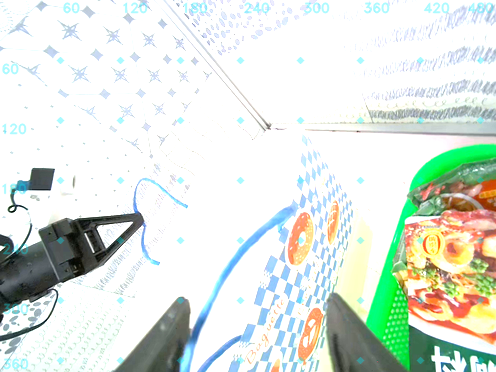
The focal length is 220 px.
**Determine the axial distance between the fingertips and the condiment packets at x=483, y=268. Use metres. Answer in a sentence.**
For the fingertips to be even with the condiment packets at x=483, y=268, the arm must advance 0.089 meters.

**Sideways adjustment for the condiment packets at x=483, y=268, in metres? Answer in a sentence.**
Compared with the fingertips, the condiment packets at x=483, y=268 sits off to the side by 0.217 meters to the right.

